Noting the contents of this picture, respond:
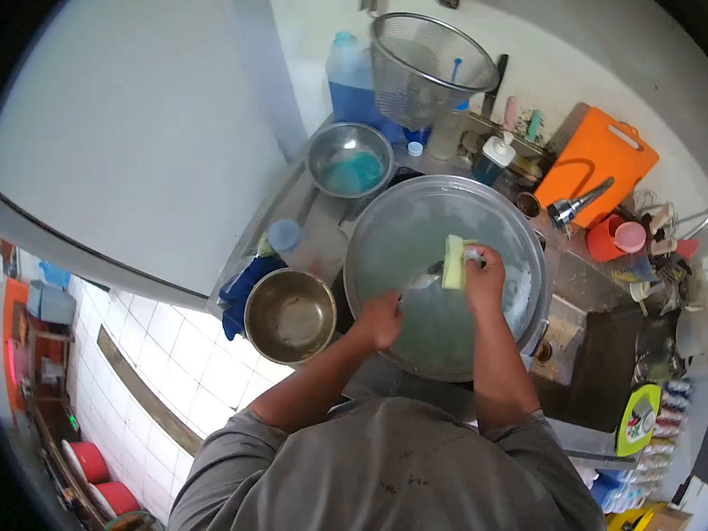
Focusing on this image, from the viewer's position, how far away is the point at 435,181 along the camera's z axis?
627mm

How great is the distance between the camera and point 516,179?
62.3 centimetres

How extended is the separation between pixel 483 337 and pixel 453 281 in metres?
0.121

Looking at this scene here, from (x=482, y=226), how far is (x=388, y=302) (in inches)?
13.37

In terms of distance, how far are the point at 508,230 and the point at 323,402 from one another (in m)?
0.577

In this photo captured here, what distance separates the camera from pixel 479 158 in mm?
628

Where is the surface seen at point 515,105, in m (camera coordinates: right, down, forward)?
(0.374, -0.391, 0.481)

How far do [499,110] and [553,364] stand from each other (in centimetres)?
90.9

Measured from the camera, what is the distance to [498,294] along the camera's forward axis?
41.7 cm

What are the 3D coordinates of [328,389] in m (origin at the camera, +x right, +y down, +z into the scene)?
(-0.040, 0.179, 0.364)

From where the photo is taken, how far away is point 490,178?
25.41 inches

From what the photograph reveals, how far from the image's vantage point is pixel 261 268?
57.9cm

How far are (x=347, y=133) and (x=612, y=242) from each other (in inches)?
29.95

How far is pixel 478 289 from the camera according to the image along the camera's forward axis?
1.390ft

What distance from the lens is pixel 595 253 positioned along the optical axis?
21.68 inches

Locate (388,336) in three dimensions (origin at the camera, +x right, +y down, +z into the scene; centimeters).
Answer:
(5.6, 11.8, 44.1)

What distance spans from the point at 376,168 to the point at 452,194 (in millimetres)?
205

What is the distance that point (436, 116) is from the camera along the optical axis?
0.594 meters
